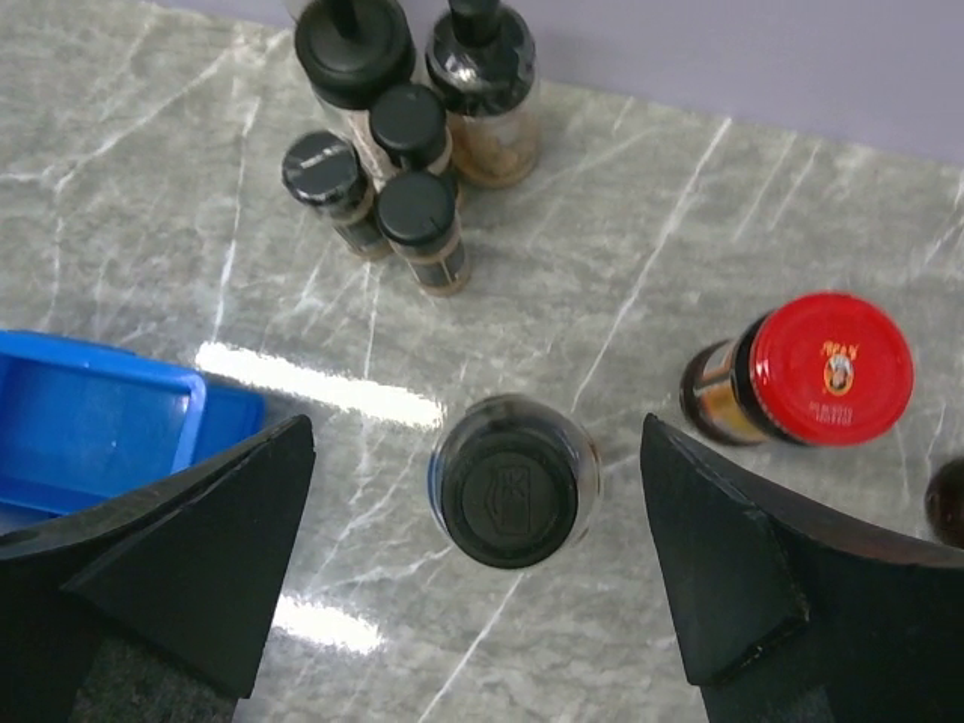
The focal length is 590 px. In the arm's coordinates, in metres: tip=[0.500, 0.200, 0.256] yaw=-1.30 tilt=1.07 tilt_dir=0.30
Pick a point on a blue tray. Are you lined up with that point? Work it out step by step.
Blue tray: pixel (98, 420)
Spot straight below the gripper: (472, 432)
Offset right in the picture ≈ -0.275 m
Offset up in the picture ≈ 0.025 m
Picture right, in the arm's axes = (cos(yaw), sin(yaw)) = (cos(-1.30), sin(-1.30)) = (0.267, -0.964)
Picture up, in the arm's axes = (-sin(yaw), cos(yaw)) = (0.964, 0.267)
Move = offset right × picture right + offset up × picture up = -0.275 × (0.267, -0.964) + 0.025 × (0.964, 0.267) = (-0.049, 0.272) m
Goal = tip + move = (0.500, 0.200) + (-0.049, 0.272) = (0.451, 0.472) m
Distance to move = √((-0.049)² + 0.272²) = 0.276 m
Lined up (within 0.02 m)? 0.276 ≥ 0.02, so no
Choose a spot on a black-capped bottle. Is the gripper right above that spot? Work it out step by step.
Black-capped bottle: pixel (323, 173)
Spot straight below the gripper: (472, 432)
Offset right in the picture ≈ -0.090 m
Offset up in the picture ≈ 0.141 m
Picture right, in the arm's axes = (cos(yaw), sin(yaw)) = (cos(-1.30), sin(-1.30)) = (0.267, -0.964)
Picture up, in the arm's axes = (-sin(yaw), cos(yaw)) = (0.964, 0.267)
Move = offset right × picture right + offset up × picture up = -0.090 × (0.267, -0.964) + 0.141 × (0.964, 0.267) = (0.112, 0.124) m
Goal = tip + move = (0.500, 0.200) + (0.112, 0.124) = (0.612, 0.324) m
Distance to move = √(0.112² + 0.124²) = 0.167 m
Lined up (within 0.02 m)? 0.167 ≥ 0.02, so no
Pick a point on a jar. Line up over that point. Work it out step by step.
Jar: pixel (818, 372)
Spot straight below the gripper: (472, 432)
Offset right in the picture ≈ 0.134 m
Offset up in the picture ≈ 0.031 m
Picture right, in the arm's axes = (cos(yaw), sin(yaw)) = (cos(-1.30), sin(-1.30)) = (0.267, -0.964)
Picture up, in the arm's axes = (-sin(yaw), cos(yaw)) = (0.964, 0.267)
Move = offset right × picture right + offset up × picture up = 0.134 × (0.267, -0.964) + 0.031 × (0.964, 0.267) = (0.066, -0.121) m
Goal = tip + move = (0.500, 0.200) + (0.066, -0.121) = (0.566, 0.079) m
Distance to move = √(0.066² + (-0.121)²) = 0.138 m
Lined up already (within 0.02 m)? 0.138 ≥ 0.02, so no
